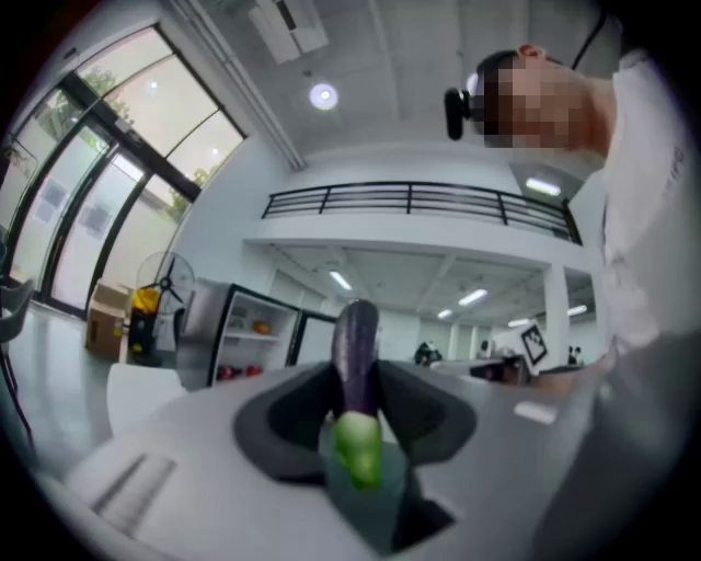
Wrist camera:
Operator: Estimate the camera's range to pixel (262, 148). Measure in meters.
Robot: roughly 2.985m
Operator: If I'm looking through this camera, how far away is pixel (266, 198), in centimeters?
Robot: roughly 345.5cm
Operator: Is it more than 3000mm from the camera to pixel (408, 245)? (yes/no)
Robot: no
